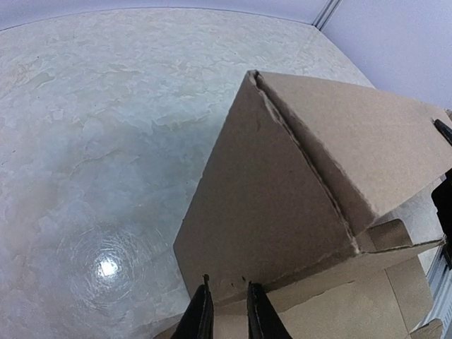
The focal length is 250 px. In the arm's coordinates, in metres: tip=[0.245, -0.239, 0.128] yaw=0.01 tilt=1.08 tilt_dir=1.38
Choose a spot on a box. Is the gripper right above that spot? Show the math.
Box: pixel (314, 158)
Where the gripper would land: (180, 304)
Gap right in the picture ≈ 0.003 m
Gap up in the picture ≈ 0.027 m
Picture right, in the arm's axes = (cos(yaw), sin(yaw)) = (cos(0.01), sin(0.01)) = (1.000, 0.010)
Picture up, in the arm's axes = (-sin(yaw), cos(yaw)) = (-0.010, 1.000)
Move = gap right · picture right + gap up · picture up = 0.003 · (1.000, 0.010) + 0.027 · (-0.010, 1.000) = (0.003, 0.027) m
Target = tip + move = (0.245, -0.239) + (0.003, 0.027) = (0.248, -0.212) m
Distance to move = √(0.003² + 0.027²) = 0.027 m
Lined up (within 0.02 m)? 0.027 ≥ 0.02, so no
